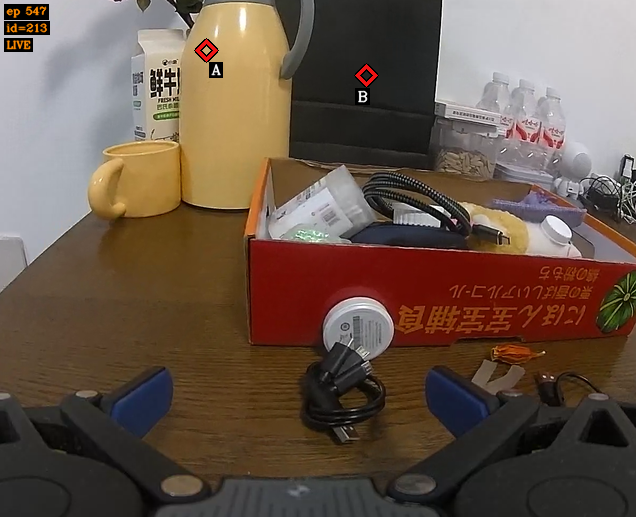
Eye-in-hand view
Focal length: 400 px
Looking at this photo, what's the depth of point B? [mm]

543

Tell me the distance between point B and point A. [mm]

253

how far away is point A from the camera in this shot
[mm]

386

